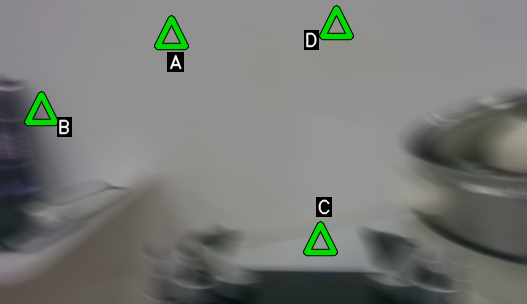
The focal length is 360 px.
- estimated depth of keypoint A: 69cm.
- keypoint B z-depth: 77cm.
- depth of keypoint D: 64cm.
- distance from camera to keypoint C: 69cm.
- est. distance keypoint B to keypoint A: 32cm.
